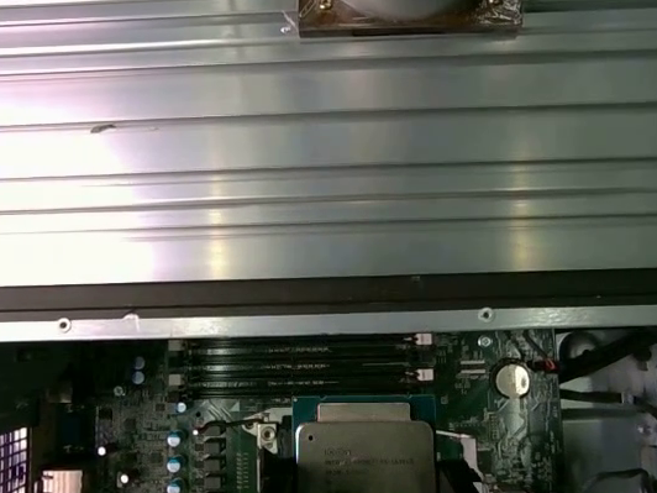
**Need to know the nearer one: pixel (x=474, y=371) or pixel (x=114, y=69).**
Pixel (x=474, y=371).

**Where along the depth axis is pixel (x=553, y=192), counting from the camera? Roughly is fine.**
Around 342 mm.

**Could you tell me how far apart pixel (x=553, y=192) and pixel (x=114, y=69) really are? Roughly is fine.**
Around 330 mm.

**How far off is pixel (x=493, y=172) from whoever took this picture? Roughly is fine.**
Around 345 mm.

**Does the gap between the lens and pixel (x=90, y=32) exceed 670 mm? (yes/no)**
No.

